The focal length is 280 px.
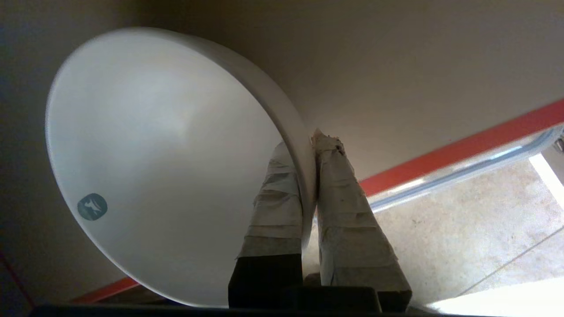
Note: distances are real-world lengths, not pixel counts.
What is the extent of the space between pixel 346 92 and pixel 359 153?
31 mm

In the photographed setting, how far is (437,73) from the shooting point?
0.395ft

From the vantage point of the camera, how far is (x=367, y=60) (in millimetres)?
128

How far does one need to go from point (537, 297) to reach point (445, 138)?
68.5 centimetres

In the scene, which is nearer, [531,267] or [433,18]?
[433,18]

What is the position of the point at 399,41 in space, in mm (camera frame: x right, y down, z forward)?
(50, -51, 121)

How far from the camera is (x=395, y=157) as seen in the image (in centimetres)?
13.7

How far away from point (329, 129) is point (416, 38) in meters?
0.054

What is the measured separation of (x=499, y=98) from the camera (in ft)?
0.380

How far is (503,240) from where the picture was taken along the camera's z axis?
1.848 ft

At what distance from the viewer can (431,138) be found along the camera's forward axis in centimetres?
12.9

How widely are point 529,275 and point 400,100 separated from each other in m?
0.669

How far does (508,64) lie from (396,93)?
42mm

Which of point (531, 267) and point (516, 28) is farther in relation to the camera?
point (531, 267)

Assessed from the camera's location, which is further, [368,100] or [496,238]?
[496,238]

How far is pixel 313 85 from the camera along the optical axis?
0.447 feet

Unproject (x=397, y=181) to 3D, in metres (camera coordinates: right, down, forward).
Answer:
(0.056, 0.011, 0.139)

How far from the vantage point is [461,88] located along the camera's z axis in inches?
4.68

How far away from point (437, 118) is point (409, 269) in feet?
2.084

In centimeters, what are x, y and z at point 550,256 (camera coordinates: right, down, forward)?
(51.3, 18.6, 53.9)

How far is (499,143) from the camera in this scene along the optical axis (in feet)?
0.396
